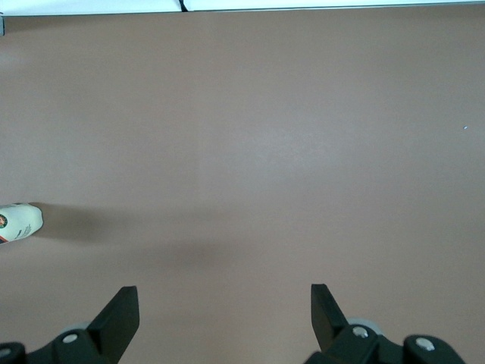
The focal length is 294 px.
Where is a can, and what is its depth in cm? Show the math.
Pixel: (19, 222)
Edges: (22, 203), (22, 239)
Size in pixels = 239 - 203 = 36 px
True size: about 7.2 cm
Depth = focal length * true size / size in pixels = 294 * 7.2 / 36 = 58.8 cm
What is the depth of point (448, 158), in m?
0.638
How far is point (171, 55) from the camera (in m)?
0.626
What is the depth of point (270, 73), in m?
0.628
